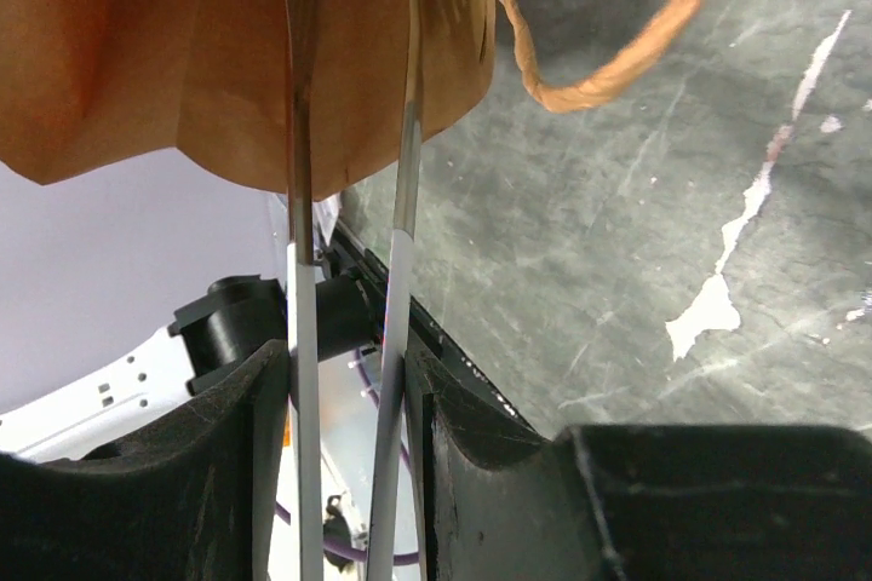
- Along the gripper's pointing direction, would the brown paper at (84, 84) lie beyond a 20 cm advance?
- No
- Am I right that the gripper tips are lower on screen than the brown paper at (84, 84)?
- Yes
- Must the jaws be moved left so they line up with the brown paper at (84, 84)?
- Yes
